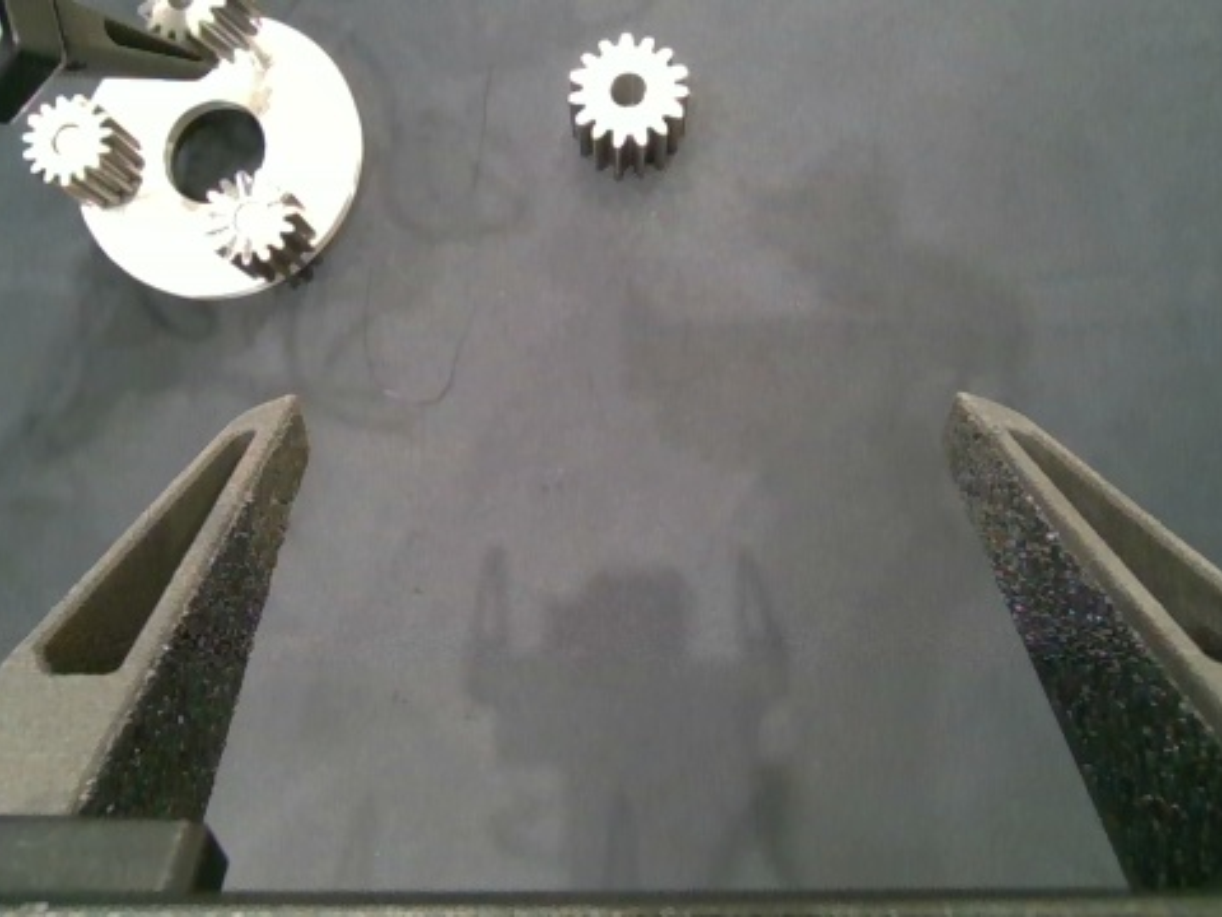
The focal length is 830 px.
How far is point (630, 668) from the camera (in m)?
0.350
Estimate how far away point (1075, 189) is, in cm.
35.4
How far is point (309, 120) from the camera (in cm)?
37.8
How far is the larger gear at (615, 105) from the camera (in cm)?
34.6
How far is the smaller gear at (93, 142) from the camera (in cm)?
36.6
